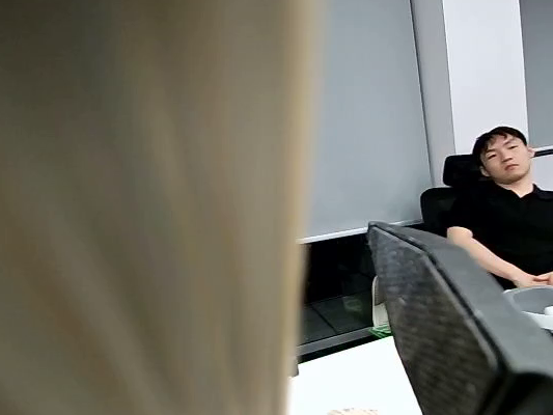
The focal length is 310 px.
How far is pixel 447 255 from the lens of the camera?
0.068m

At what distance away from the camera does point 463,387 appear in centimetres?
5.7

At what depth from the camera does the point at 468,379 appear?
0.181 ft

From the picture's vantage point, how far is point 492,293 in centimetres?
6.0

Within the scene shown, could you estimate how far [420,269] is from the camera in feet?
0.229

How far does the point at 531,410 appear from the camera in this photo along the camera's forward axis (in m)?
0.047

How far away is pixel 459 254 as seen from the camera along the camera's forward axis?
69mm

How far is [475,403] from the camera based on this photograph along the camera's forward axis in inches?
2.12

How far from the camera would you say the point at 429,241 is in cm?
7.3
